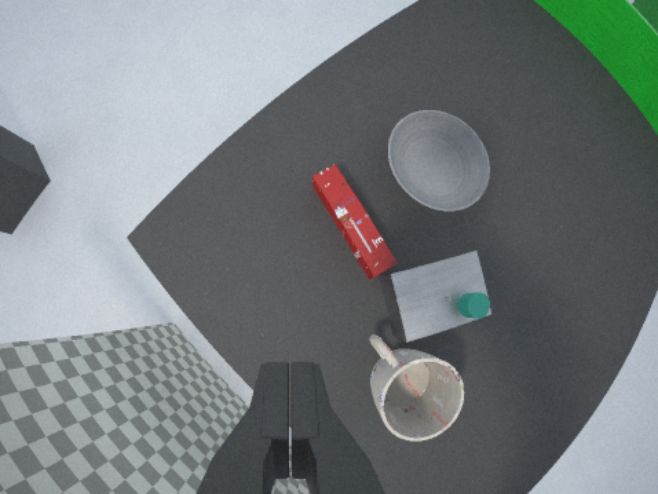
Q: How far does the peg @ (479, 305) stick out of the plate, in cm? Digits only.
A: 2.6
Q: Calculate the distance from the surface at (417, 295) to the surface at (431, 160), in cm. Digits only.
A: 20.2
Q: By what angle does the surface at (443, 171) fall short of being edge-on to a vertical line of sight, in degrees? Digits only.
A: 90
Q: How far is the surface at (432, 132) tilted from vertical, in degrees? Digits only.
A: 55
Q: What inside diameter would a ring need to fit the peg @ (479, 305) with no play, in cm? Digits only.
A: 2.8
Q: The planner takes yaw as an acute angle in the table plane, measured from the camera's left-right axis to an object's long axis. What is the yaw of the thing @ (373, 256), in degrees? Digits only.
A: 59
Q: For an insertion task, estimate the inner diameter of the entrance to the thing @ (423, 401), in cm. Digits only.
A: 8.4
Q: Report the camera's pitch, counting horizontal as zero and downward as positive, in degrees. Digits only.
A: 81
